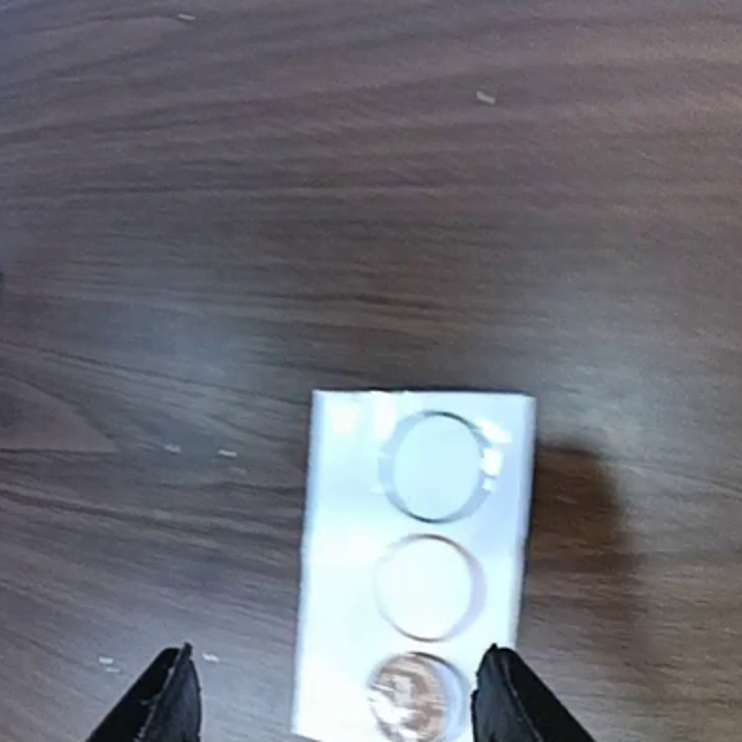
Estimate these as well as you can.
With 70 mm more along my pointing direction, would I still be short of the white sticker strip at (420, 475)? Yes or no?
Yes
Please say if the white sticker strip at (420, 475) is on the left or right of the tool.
Right
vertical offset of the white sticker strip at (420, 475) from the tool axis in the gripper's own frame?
Down: 26 mm
